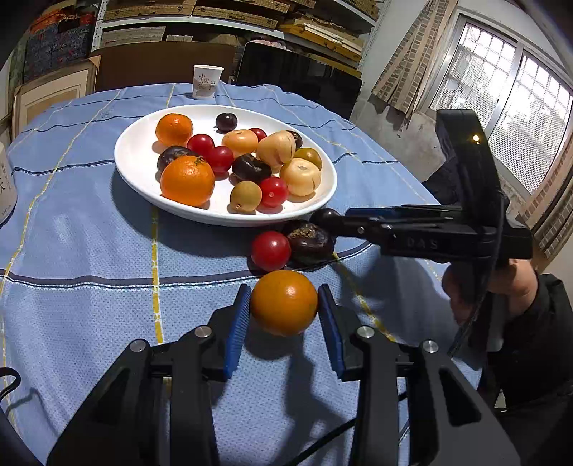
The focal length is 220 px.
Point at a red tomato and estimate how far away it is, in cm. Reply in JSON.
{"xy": [271, 246], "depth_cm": 15.5}
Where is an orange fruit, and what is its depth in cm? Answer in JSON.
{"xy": [283, 298], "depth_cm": 10.6}
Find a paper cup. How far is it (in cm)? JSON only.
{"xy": [206, 75], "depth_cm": 37.2}
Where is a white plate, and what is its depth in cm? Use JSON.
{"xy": [138, 148], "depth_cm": 19.6}
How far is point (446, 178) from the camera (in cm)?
100.7
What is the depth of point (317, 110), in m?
0.581
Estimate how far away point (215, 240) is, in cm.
17.3
